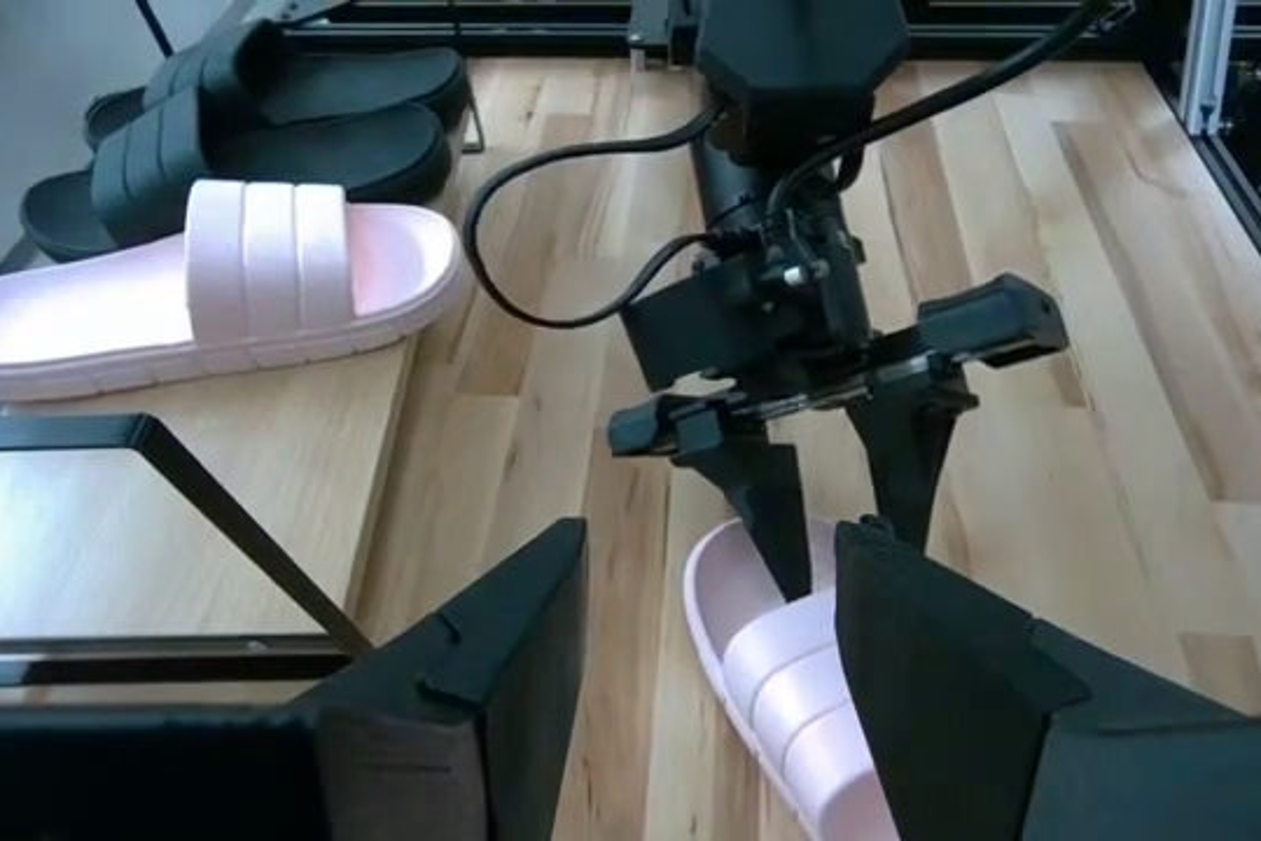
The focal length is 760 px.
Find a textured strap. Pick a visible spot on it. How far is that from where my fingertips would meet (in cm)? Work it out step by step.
Where the fingertips would meet: pixel (724, 560), depth ≈ 11.0 cm
Textured strap: pixel (148, 160), depth ≈ 39.7 cm
Forward = object depth − fingertip depth = 39.7 − 11.0 = 28.7 cm
Right of the fingertips ≈ -27.8 cm
Down from the fingertips ≈ -16.1 cm
Straight-line distance = √(forward² + right² + down²) = √(28.7² + (-27.8)² + (-16.1)²) = 43.1 cm
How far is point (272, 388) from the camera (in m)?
0.371
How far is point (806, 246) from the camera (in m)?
0.261
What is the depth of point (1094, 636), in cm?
32.6
